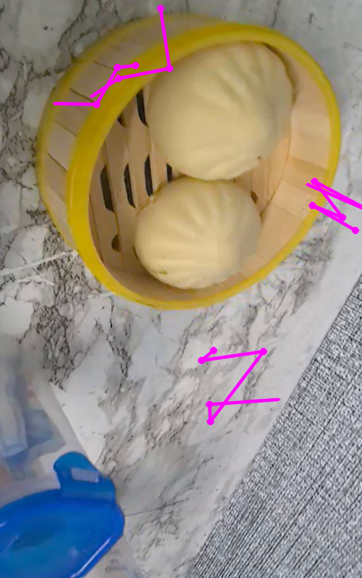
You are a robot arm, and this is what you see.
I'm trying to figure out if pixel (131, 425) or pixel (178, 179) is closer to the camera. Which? pixel (178, 179)
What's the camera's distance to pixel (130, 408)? 16.4 inches
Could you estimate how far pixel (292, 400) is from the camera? 22.4 inches
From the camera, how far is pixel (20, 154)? 9.8 inches
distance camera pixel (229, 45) 8.6 inches
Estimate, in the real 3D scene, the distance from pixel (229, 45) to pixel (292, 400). 17.5 inches
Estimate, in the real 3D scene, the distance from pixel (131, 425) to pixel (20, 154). 11.0 inches
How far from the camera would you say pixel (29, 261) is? 11.3 inches
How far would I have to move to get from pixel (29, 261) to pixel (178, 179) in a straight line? 4.1 inches
